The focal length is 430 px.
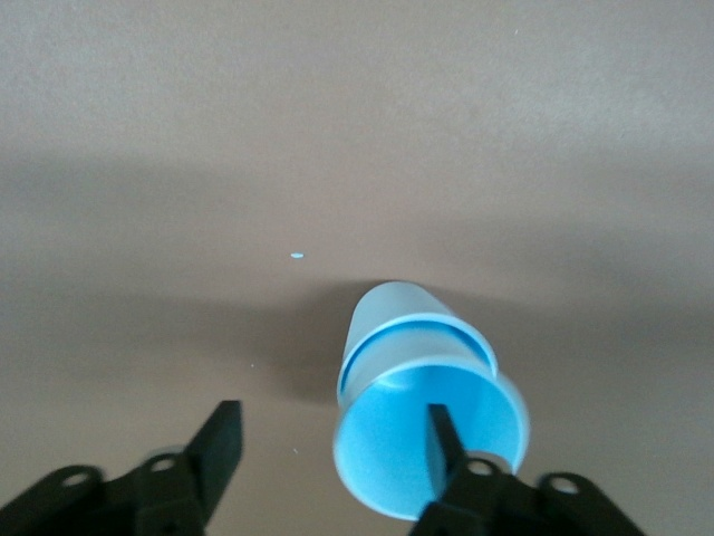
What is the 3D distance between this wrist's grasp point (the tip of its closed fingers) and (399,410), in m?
0.080

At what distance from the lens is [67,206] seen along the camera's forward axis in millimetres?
251

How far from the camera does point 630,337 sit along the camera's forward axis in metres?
0.294

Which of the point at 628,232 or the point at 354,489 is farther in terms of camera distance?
the point at 628,232

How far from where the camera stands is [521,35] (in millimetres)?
238

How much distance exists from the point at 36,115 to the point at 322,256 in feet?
0.578

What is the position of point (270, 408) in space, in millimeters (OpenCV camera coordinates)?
(-62, 93, 296)

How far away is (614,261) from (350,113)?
192 mm

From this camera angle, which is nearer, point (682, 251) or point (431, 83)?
point (431, 83)

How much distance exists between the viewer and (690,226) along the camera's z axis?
0.274m

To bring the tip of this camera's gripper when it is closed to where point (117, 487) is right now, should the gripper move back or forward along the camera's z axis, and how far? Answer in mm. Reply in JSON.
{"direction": "back", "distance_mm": 54}

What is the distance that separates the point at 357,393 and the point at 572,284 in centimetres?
18.4

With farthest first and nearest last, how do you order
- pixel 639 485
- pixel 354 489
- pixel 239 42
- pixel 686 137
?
pixel 639 485
pixel 686 137
pixel 239 42
pixel 354 489

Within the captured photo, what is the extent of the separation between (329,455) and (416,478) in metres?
0.136

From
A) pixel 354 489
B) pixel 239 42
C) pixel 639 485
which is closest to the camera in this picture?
pixel 354 489

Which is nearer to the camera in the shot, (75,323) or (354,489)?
(354,489)

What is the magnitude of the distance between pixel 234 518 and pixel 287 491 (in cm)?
4.7

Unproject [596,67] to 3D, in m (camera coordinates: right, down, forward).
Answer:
(0.135, -0.117, 0.245)

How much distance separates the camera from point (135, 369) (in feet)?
0.928

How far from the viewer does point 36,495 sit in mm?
98

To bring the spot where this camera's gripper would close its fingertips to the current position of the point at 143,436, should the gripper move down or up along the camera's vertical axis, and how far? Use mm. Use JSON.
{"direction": "down", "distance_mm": 51}

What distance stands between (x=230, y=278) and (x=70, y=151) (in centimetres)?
11.3

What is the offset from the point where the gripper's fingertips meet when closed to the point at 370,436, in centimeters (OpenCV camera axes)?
(1.5, 1.6, 4.3)

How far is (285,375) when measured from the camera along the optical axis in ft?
0.951

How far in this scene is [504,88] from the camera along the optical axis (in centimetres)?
24.5

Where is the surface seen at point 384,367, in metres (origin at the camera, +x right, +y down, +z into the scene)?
(0.009, 0.037, 0.170)

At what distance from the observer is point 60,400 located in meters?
0.286
